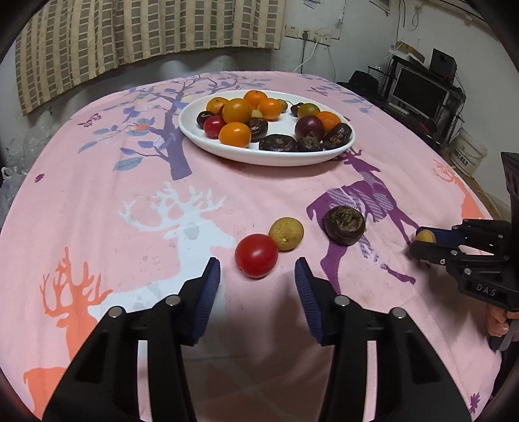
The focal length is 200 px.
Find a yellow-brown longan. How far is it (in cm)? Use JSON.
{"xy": [286, 234], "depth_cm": 14.6}
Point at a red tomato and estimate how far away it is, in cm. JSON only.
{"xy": [256, 255], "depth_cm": 12.9}
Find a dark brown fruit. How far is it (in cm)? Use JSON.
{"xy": [344, 225], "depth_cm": 15.7}
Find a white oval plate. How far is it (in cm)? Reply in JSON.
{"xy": [207, 142], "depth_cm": 19.1}
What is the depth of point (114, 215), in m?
0.162
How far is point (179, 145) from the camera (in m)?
0.243
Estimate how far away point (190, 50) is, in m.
0.655
